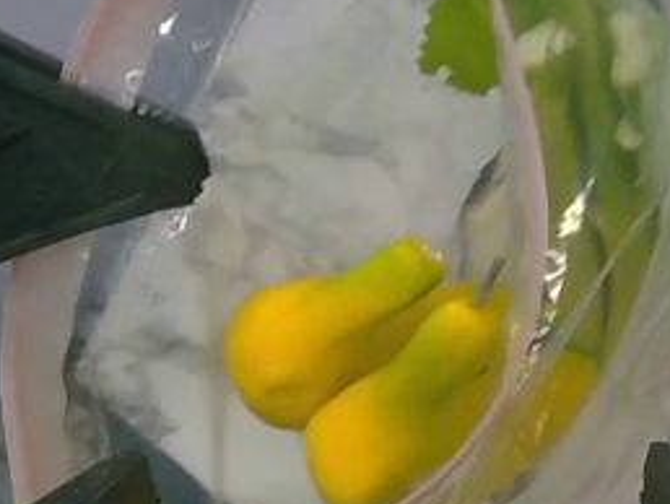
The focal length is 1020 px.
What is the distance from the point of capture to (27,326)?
23.2cm

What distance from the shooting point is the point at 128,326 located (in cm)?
71.1

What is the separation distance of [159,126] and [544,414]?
4.21 inches

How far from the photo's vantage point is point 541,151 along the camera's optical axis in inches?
8.11

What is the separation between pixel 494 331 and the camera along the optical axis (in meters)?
0.211

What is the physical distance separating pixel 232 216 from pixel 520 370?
479mm

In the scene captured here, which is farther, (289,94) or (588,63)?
(289,94)

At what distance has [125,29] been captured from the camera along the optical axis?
22.2cm

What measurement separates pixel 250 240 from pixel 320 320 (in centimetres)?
43.5

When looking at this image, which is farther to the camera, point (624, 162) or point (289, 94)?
point (289, 94)

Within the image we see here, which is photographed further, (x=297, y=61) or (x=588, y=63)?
(x=297, y=61)

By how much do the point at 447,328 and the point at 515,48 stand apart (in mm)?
58

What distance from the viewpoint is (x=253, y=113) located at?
693 mm

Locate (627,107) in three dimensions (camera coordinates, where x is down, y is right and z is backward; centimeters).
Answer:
(-3.2, 6.5, -22.6)

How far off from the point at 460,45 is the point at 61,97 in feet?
0.279

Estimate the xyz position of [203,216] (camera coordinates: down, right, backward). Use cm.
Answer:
(-2.2, -8.6, -69.4)

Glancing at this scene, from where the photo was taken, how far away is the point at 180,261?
27.45 inches

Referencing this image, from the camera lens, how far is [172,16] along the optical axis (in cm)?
23.1

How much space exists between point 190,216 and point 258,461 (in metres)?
0.183

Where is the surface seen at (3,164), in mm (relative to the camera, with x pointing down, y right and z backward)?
(-17, -68, -219)

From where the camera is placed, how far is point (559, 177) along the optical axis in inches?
8.32
